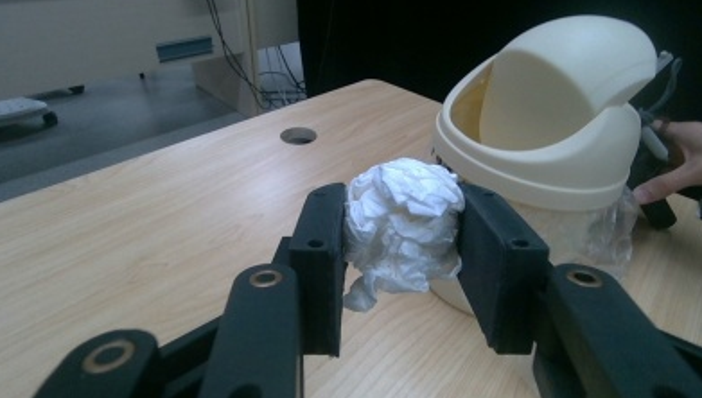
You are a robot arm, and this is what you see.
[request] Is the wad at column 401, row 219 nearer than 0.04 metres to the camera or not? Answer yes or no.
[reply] no
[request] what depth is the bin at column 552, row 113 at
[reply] 0.236 metres
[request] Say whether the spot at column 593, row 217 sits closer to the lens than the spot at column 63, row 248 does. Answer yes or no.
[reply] yes
